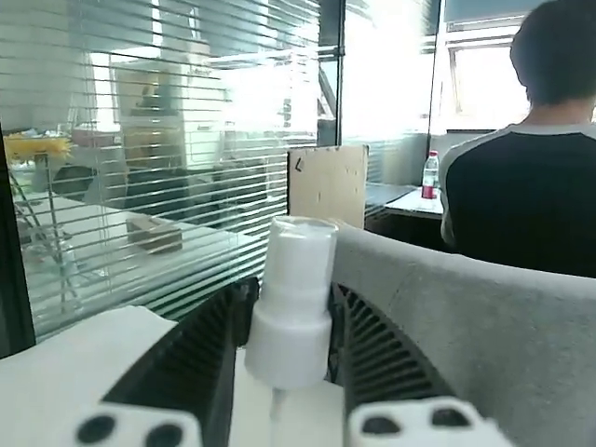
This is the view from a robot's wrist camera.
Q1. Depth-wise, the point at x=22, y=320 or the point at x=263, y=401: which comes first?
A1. point at x=263, y=401

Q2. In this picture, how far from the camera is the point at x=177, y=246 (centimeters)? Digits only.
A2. 93.7

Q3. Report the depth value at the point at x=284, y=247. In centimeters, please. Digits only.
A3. 11.8

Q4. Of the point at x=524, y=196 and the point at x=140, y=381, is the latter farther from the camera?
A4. no

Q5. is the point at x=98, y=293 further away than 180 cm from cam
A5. no

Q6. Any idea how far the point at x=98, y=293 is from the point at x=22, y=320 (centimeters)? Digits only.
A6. 17.7

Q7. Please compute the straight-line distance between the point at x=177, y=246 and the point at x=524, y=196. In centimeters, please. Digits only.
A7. 70.8

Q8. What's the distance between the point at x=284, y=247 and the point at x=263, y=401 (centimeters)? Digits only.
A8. 44.1

